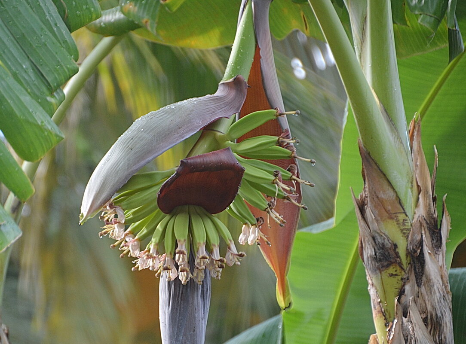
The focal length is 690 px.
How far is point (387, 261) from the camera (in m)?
1.244
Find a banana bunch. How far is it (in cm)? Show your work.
Pixel: (196, 217)
Endpoints: (121, 255), (311, 160)
Span in the image = √((311 − 121)² + (255 − 160)²) = 212 px
True span ≈ 33.6 cm
Distance from the camera = focal length × true span ÷ span in the image = 690 × 33.6 ÷ 212 = 109.4 cm
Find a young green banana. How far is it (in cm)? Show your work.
Pixel: (145, 180)
Endpoints: (118, 190), (174, 171)
Span in the image = √((174 − 118)² + (190 − 171)²) = 59 px
True span ≈ 9.0 cm
Distance from the camera = focal length × true span ÷ span in the image = 690 × 9.0 ÷ 59 = 105.3 cm
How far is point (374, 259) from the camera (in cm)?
125.6
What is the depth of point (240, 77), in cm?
110.3
